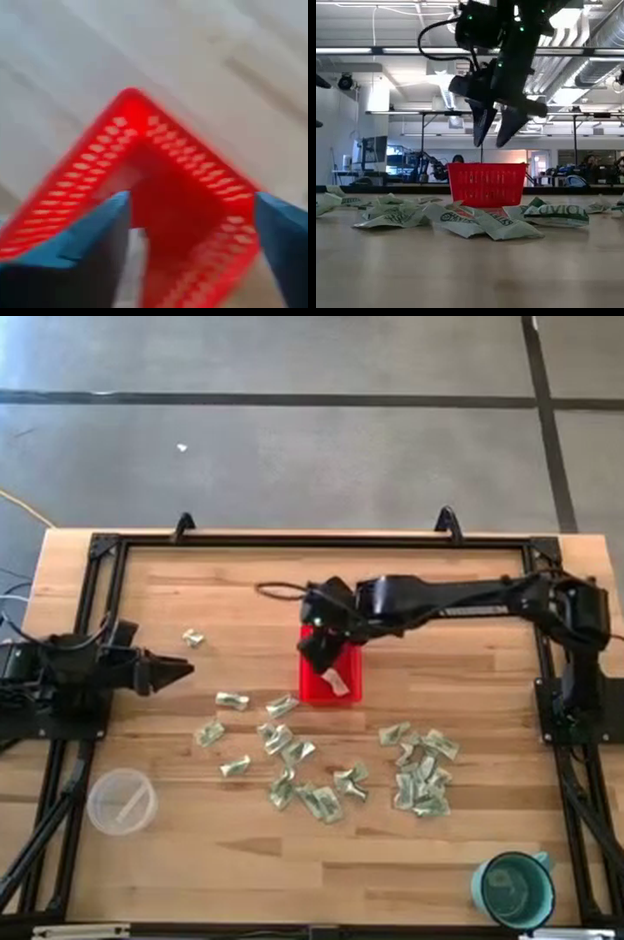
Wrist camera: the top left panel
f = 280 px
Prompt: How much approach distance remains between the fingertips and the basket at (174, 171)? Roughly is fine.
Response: approx. 9 centimeters

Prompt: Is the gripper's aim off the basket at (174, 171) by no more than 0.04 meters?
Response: yes

